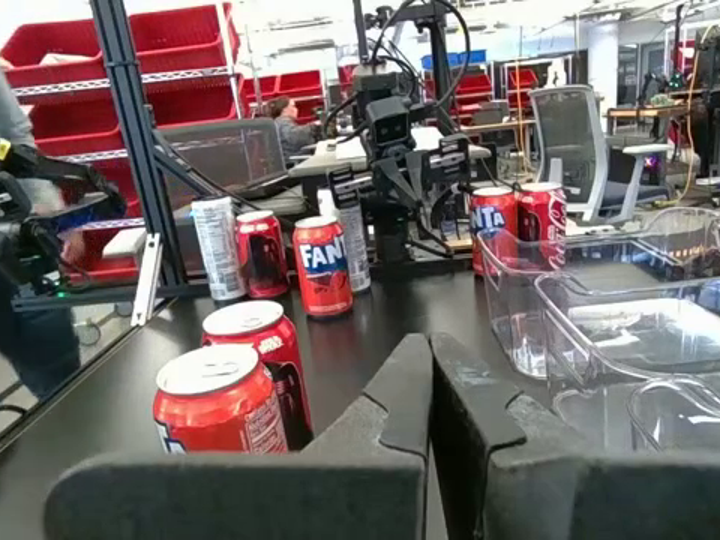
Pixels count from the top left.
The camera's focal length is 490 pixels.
Tell me the distance between the point at x=210, y=146 and the point at x=450, y=458. In inches, please. Roughly is fine.

90

camera to the point at x=546, y=197 distance pls
In inches, please. Roughly is fine.

26

Are the camera and the point at x=447, y=441 separated by more than 2 inches?

Yes

How far does the point at x=210, y=44 lie from the point of view of this shot, in inches? Roughly is fine.

96

What is the depth value of the point at x=519, y=282, in inches? Roughly is fine.

16

